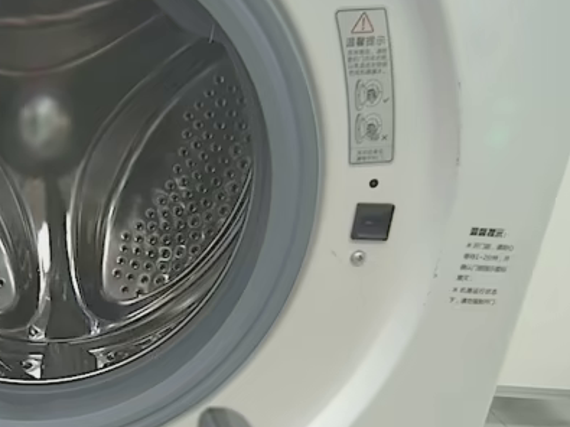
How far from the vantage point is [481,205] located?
1.447 ft

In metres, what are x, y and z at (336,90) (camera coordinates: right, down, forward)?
(0.025, -0.065, 0.427)

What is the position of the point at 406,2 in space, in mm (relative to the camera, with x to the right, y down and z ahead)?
(58, -106, 423)

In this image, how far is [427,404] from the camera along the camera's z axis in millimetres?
459

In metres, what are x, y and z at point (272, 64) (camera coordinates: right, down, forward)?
(-0.009, -0.078, 0.413)

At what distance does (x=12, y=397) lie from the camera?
424 mm

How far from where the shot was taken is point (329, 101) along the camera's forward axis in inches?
16.85

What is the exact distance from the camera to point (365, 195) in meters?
0.44

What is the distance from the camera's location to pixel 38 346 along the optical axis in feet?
1.45

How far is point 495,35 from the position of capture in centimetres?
42.4

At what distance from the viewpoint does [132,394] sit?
17.25 inches

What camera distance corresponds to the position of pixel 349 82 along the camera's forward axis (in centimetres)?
42.8

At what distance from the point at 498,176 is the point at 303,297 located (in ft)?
0.40
